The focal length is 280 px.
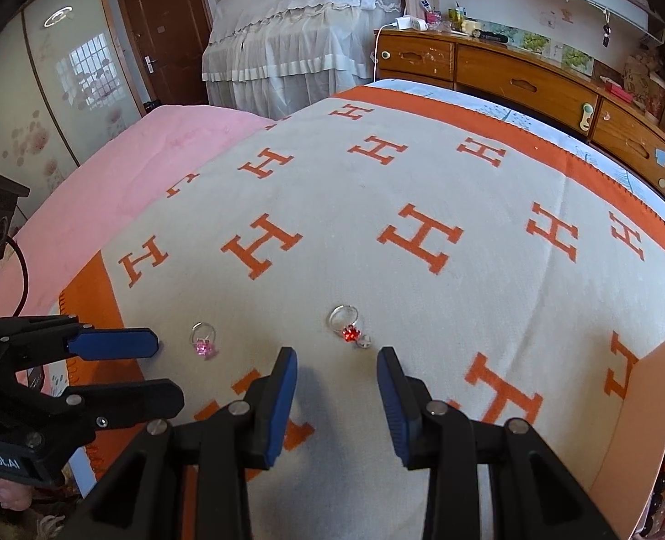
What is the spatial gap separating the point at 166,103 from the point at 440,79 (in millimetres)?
2746

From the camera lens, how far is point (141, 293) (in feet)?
0.581

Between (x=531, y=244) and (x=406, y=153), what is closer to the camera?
(x=531, y=244)

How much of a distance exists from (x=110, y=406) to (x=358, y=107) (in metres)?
0.390

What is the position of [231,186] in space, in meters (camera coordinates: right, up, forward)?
(-0.094, 0.080, 0.243)

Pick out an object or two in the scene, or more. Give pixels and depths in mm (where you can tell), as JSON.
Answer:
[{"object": "pink-stone ring", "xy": [204, 340]}, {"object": "red-stone ring", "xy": [347, 321]}, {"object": "pink cover", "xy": [152, 159], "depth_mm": 691}, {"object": "wooden dresser", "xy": [518, 81], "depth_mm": 573}, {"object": "peach jewelry box", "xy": [646, 406]}, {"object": "small clear bead", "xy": [364, 341]}]

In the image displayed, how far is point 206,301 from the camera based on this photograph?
16.4 centimetres

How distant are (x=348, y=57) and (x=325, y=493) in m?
1.285

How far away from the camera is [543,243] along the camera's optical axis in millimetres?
155

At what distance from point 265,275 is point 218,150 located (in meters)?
0.582

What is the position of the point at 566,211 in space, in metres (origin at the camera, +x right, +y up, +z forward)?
(0.199, 0.053, 0.172)

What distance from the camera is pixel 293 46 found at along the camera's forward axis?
38.45 inches

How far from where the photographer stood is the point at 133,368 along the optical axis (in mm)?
139

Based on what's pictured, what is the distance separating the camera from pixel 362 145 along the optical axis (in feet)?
0.840

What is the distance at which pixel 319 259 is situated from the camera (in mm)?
171

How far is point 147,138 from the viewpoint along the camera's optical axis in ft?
2.907

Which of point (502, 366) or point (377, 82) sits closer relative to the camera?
point (502, 366)

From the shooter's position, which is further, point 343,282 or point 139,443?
point 343,282
